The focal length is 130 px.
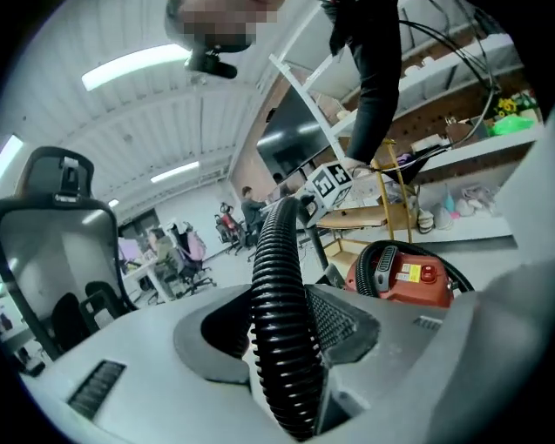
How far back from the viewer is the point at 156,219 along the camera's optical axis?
3795 mm

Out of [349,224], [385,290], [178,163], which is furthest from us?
[178,163]

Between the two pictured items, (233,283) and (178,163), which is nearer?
(233,283)

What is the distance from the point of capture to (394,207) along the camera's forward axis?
604 mm

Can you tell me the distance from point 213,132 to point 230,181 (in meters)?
2.63

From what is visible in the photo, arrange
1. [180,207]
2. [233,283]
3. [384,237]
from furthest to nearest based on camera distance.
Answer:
[180,207]
[233,283]
[384,237]

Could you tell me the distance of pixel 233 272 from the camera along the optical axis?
2.14 meters

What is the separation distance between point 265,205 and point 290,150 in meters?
0.92

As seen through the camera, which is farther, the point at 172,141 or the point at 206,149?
the point at 206,149

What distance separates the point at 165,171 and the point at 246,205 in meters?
2.71

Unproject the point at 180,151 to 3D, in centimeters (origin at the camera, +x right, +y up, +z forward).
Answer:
(-238.6, 173.1, 260.0)

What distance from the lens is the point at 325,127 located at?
0.80m

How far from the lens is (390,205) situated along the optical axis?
0.62 m

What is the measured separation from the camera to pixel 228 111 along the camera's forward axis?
2200 mm

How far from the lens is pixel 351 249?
1.07m

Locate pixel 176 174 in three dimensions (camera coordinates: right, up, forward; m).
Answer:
(-3.005, 1.412, 3.241)

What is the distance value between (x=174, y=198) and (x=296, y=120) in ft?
16.51

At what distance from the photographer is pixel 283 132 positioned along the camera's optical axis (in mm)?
1382

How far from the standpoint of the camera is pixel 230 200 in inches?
201.98

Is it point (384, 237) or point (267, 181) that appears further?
point (267, 181)

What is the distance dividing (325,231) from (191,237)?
6.466 ft

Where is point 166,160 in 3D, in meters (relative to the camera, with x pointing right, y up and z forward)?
(-2.777, 1.542, 2.561)

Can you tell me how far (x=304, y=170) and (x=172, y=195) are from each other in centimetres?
469.9
